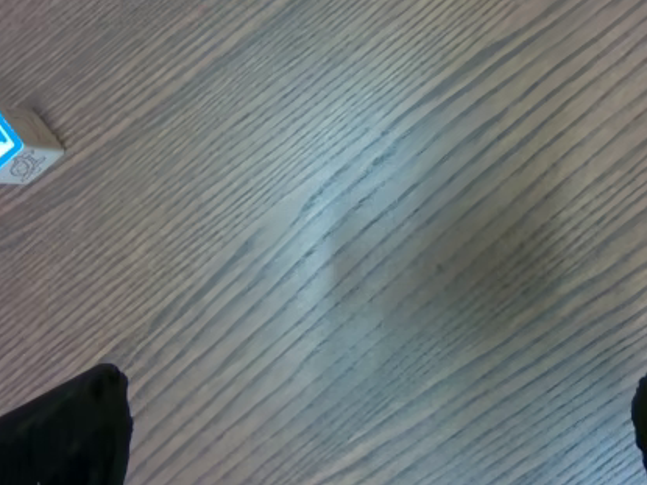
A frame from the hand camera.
### How far is it, along the gripper's heading, from the fingertips to the cube at [3, 142]? [inches]
6.6

### Is the tool tip left of the cube at [3, 142]?
no

